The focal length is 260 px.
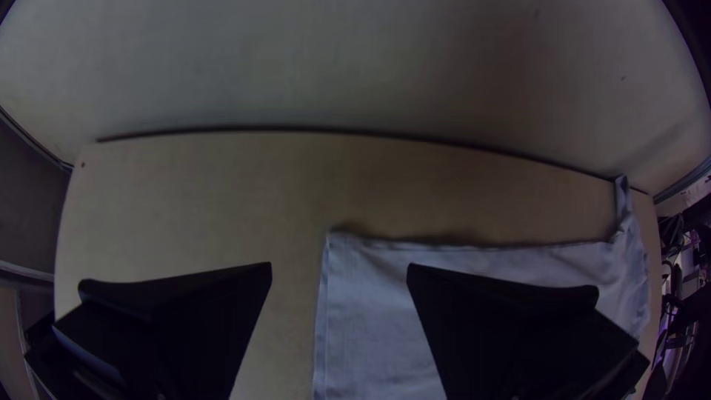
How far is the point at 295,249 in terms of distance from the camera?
183mm

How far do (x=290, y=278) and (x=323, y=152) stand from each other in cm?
10.3

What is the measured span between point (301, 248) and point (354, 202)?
5.3 centimetres

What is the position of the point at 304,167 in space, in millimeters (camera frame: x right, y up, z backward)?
(-28, 29, -204)

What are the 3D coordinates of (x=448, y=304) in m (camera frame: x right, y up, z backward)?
(0.035, -0.033, -0.073)

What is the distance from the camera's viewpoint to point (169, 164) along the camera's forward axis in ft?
0.641

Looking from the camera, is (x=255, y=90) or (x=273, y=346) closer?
(x=273, y=346)

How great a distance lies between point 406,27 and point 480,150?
0.156 metres

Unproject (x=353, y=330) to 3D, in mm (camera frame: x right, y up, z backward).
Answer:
(10, -91, -167)

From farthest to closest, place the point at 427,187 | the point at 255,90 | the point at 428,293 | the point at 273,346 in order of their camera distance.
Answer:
the point at 427,187, the point at 255,90, the point at 273,346, the point at 428,293

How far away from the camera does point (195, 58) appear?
5.66 inches

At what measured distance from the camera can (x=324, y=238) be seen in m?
0.187

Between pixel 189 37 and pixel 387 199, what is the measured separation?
195 mm

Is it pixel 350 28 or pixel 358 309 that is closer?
pixel 350 28

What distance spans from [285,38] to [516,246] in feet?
0.848

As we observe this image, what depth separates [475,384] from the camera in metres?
0.054

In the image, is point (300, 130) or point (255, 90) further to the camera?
point (300, 130)

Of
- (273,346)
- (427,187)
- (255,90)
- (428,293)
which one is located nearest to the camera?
(428,293)

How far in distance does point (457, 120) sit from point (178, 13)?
24.0 centimetres

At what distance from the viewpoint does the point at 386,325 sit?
170mm

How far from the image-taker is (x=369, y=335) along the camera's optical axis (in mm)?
166

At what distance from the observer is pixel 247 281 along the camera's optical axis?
0.082m

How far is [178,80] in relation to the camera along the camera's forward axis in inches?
6.36
